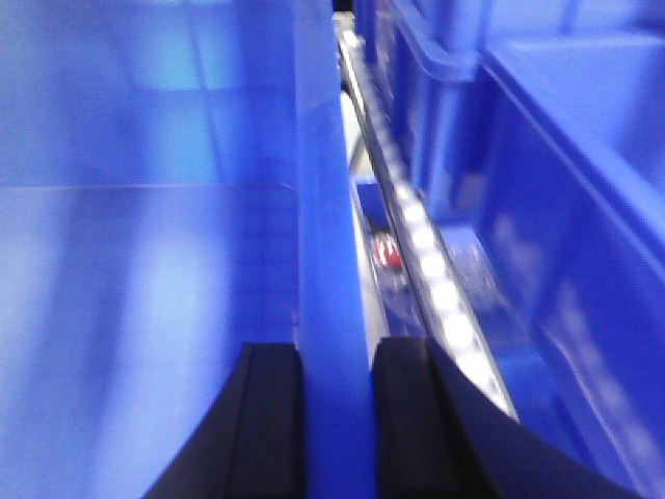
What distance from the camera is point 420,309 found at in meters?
0.460

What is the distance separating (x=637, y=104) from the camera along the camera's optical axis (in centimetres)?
43.1

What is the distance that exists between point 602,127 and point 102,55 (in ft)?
1.315

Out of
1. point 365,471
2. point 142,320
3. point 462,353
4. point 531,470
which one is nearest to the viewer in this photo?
point 531,470

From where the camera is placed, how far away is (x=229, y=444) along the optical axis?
0.253 ft

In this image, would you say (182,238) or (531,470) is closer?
(531,470)

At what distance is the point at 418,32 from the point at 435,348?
14.73 inches

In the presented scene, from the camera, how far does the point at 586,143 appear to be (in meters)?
0.265

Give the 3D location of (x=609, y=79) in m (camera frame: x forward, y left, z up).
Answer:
(0.413, -0.221, 0.122)

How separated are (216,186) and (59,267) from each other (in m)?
0.108

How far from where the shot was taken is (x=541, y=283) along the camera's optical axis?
0.349 metres

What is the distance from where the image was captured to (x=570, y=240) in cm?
30.2

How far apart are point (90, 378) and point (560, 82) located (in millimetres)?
391

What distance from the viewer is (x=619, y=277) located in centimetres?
25.4

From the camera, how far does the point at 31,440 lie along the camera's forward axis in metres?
0.255

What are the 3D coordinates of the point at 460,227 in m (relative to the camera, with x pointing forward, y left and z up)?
(0.513, -0.129, 0.005)

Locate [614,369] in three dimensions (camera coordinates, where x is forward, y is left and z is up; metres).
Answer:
(0.281, -0.153, -0.074)

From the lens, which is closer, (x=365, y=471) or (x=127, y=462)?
(x=365, y=471)

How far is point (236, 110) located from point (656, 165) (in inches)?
15.96

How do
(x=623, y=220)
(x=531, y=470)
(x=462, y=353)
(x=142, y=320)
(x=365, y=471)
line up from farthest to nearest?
(x=462, y=353)
(x=142, y=320)
(x=623, y=220)
(x=365, y=471)
(x=531, y=470)

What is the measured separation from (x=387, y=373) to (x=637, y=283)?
0.194 meters

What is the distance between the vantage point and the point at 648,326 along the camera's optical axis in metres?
0.236

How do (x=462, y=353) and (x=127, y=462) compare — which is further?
(x=462, y=353)
